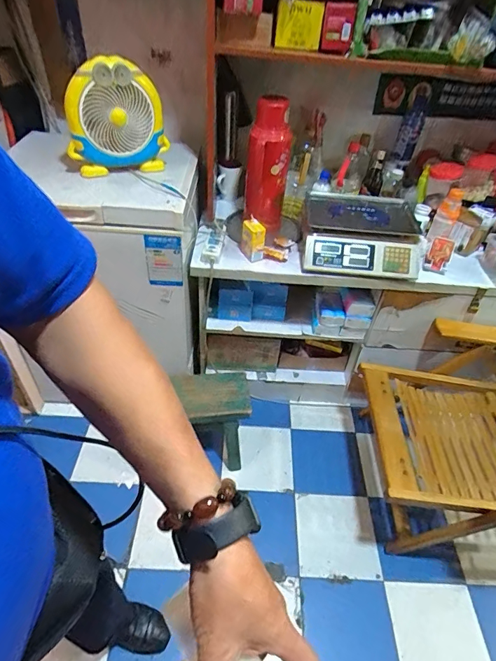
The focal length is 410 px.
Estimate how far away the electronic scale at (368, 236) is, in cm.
127.3
